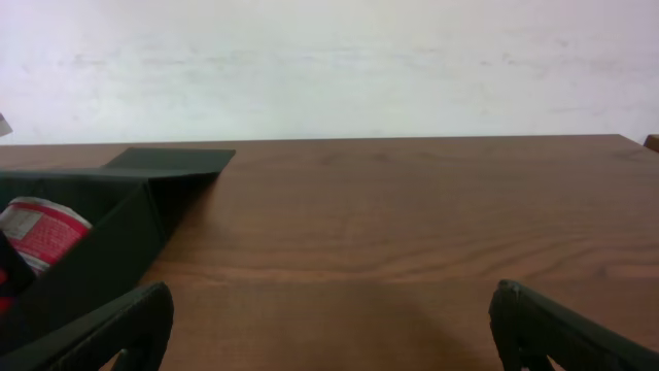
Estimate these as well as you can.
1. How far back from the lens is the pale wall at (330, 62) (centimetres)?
56.7
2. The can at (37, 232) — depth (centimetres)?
26.0
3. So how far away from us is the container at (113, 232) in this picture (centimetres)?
28.9
